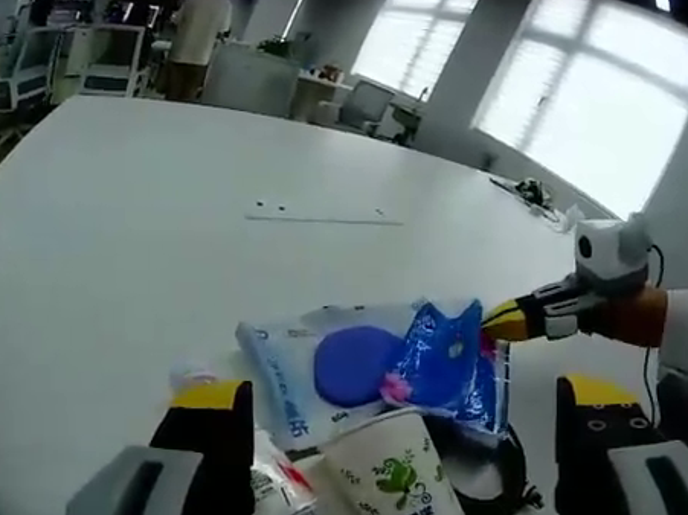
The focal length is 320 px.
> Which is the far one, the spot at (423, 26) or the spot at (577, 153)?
the spot at (423, 26)
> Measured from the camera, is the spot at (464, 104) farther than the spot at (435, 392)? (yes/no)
yes
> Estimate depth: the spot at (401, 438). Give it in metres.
around 0.16 metres
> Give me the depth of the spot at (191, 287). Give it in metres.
around 0.29 metres
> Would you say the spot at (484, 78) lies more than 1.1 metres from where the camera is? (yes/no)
yes
